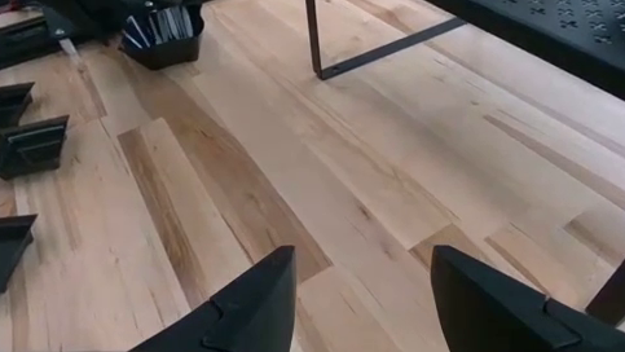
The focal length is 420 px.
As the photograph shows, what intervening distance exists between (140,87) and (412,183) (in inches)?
11.96

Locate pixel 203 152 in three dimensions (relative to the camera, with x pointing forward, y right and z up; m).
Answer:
(0.357, -0.090, 0.020)

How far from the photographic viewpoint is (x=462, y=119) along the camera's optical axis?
13.69 inches

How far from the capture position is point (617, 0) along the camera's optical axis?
0.595 ft

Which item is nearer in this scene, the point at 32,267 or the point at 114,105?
the point at 32,267

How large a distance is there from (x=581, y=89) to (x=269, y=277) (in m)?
0.378

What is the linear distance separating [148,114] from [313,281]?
250 mm

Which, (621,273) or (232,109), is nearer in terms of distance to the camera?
(621,273)

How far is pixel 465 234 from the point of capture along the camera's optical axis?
10.46 inches

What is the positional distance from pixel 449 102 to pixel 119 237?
28.6 cm

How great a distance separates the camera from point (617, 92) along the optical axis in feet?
0.497

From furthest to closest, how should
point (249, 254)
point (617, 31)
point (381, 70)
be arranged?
1. point (381, 70)
2. point (249, 254)
3. point (617, 31)

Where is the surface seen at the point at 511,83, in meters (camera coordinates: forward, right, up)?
(0.375, 0.181, 0.084)

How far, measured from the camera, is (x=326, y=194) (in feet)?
1.004

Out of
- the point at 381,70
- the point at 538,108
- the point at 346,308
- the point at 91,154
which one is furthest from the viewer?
the point at 381,70

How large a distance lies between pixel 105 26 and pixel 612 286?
56.7 centimetres

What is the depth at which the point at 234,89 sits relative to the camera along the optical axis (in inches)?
16.57

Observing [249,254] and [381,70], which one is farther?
[381,70]

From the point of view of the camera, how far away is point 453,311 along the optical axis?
8.9 centimetres

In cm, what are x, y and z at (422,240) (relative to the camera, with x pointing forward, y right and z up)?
(26.7, 7.1, -4.2)

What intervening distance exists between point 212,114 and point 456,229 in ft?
0.793

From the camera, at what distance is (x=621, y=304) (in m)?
0.194

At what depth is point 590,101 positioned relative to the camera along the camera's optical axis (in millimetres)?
344
